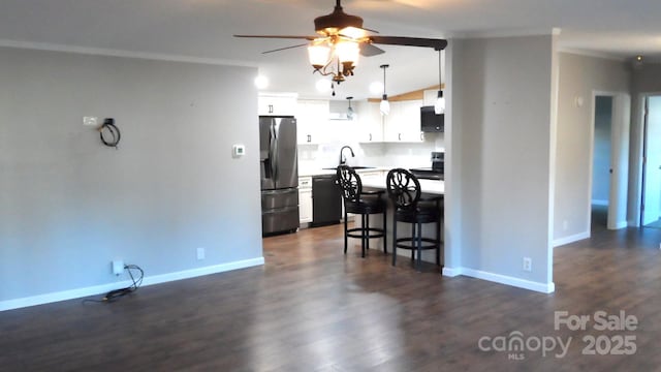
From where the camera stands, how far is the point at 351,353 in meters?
3.36

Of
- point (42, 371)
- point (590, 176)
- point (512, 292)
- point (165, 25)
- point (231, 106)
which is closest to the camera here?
point (42, 371)

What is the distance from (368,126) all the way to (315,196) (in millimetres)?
1889

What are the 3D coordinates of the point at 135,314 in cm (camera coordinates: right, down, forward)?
(-160, 106, 421)

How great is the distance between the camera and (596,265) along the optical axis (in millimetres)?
5402

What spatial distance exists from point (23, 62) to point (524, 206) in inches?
179

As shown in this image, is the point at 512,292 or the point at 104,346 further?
the point at 512,292

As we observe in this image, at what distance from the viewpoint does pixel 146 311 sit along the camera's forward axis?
4281 mm

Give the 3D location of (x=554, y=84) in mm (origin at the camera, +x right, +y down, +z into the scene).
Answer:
(1958, -891, 4484)

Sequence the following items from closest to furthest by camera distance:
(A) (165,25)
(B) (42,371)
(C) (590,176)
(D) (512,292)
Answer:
1. (B) (42,371)
2. (A) (165,25)
3. (D) (512,292)
4. (C) (590,176)

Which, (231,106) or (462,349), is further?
(231,106)

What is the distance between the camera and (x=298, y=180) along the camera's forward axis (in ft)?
25.6

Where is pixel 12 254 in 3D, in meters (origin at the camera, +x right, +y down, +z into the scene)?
(-2.70, 0.58, 4.36)

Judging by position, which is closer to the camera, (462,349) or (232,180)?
(462,349)

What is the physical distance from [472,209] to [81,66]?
3869 mm

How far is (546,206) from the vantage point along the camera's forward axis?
14.9 ft

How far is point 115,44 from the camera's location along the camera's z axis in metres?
4.50

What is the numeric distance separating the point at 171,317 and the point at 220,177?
1771 millimetres

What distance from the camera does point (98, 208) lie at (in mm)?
4738

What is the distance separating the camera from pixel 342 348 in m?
3.45

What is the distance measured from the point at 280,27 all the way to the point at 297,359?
8.21 ft

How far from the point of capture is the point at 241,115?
5.56 metres

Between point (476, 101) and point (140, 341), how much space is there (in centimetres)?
357
